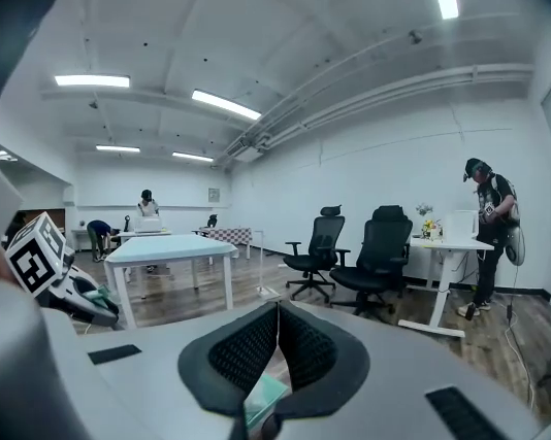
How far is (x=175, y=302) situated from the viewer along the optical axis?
5.045ft

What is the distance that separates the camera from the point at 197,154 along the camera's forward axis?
14.811 ft

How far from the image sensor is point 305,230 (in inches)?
131.63

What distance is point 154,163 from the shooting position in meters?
4.318

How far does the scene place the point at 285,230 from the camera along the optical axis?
12.590 feet

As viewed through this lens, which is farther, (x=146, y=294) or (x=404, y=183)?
(x=404, y=183)

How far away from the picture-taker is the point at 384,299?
144.6cm

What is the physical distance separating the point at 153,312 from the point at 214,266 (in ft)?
5.741

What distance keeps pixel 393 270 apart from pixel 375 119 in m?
2.527

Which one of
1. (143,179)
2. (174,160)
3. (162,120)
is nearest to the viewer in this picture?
(162,120)

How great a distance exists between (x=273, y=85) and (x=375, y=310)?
3.892 meters

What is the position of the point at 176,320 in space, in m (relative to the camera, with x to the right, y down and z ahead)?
(-0.961, 0.971, 1.203)

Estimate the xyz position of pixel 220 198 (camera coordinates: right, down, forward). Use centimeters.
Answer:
(-214.9, -85.1, 588.7)

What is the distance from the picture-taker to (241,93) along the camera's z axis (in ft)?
9.035

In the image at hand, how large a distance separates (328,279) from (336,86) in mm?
3534

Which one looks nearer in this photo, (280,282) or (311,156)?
(280,282)

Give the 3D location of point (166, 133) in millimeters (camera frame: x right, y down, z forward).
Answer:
(-3095, -2484, 3626)

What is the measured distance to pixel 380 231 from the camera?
4.794ft

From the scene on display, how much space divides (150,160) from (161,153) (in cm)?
49.7

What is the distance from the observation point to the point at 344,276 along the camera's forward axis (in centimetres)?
118.6

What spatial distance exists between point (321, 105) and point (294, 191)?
6.500 feet

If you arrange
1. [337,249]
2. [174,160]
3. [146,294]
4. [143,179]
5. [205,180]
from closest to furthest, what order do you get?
[337,249], [146,294], [143,179], [174,160], [205,180]

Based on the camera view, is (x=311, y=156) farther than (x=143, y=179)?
No
